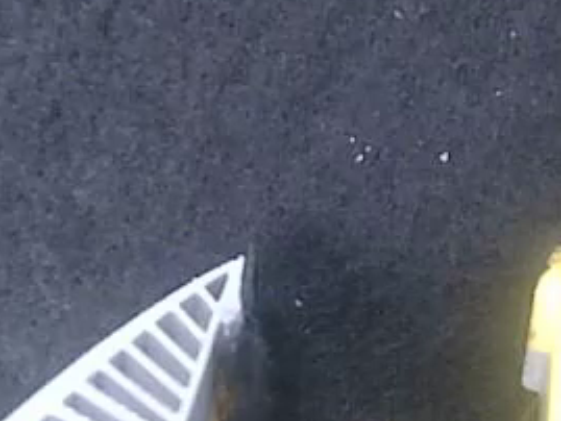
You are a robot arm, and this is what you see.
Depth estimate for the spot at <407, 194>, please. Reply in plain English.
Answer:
The estimated depth of the spot at <407, 194> from the camera is 136 mm.
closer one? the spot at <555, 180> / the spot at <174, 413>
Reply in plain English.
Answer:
Measured from the camera, the closer of the spot at <555, 180> and the spot at <174, 413> is the spot at <174, 413>.
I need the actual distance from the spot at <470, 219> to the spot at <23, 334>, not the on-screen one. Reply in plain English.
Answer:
The actual distance between the spot at <470, 219> and the spot at <23, 334> is close to 65 mm.
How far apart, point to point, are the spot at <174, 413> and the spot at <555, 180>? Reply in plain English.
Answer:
Measured in 3D, the distance from the spot at <174, 413> to the spot at <555, 180> is 70 mm.
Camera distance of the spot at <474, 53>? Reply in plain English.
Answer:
Seen from the camera, the spot at <474, 53> lies at a depth of 137 mm.
